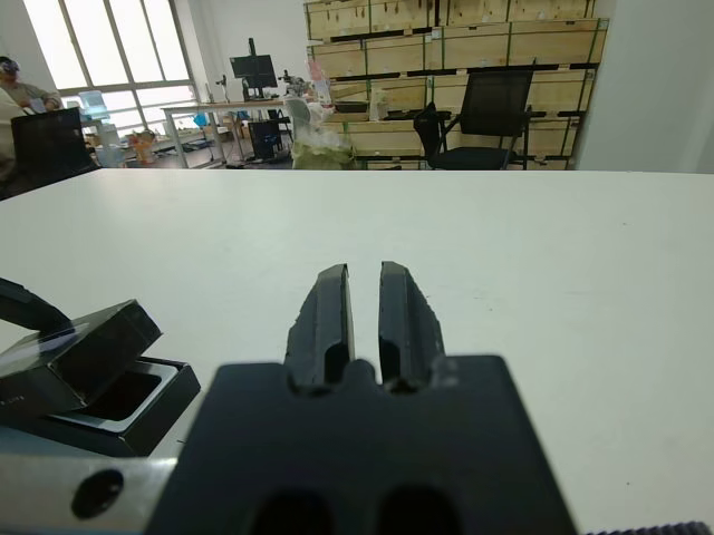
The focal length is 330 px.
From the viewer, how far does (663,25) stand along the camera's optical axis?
176.9cm

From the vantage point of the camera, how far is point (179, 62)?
450.3 cm

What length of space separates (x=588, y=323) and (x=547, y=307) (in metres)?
0.029

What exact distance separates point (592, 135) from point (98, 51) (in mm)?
5067

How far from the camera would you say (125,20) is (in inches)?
150.40

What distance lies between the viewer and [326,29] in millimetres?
2919

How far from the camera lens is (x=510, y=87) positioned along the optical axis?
219.3 cm

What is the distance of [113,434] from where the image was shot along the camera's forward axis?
0.512ft

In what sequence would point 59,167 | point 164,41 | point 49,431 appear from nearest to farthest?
point 49,431 → point 59,167 → point 164,41

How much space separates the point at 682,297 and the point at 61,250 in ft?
2.128

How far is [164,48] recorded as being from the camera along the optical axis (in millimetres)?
4302

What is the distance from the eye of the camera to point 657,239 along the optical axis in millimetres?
337

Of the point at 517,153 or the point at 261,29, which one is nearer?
the point at 517,153

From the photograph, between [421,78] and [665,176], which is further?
[421,78]

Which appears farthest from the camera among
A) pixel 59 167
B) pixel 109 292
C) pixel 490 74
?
pixel 490 74

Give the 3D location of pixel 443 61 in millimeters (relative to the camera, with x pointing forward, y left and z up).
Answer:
(2544, -578, 1732)

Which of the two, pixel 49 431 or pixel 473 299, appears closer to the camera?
pixel 49 431

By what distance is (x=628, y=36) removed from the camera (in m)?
1.935

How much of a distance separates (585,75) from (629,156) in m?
0.687

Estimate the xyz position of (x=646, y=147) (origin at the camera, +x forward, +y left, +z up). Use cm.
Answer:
(202.0, -172.4, 86.0)

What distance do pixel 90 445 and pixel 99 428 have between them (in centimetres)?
1.8

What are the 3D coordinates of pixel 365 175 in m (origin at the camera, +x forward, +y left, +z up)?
(0.621, 0.006, 0.208)

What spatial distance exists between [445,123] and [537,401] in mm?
2631
